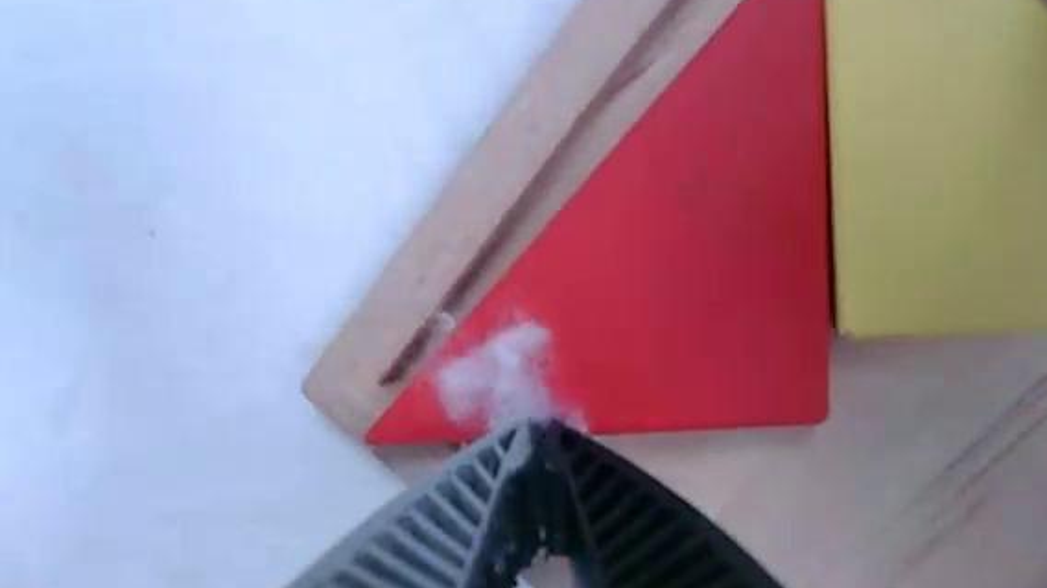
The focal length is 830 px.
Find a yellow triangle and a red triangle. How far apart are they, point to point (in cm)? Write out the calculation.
Yellow triangle: at (1005, 170), depth ≈ 11.7 cm
Red triangle: at (673, 284), depth ≈ 12.5 cm
Gap across the image ≈ 4.8 cm
Depth gap = 12.5 − 11.7 = 0.8 cm
Total distance = √(gap across the image² + depth gap²) = √(4.8² + 0.8²) = 4.9 cm
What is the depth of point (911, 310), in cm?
12.2
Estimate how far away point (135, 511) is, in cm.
15.2
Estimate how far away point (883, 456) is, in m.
0.13
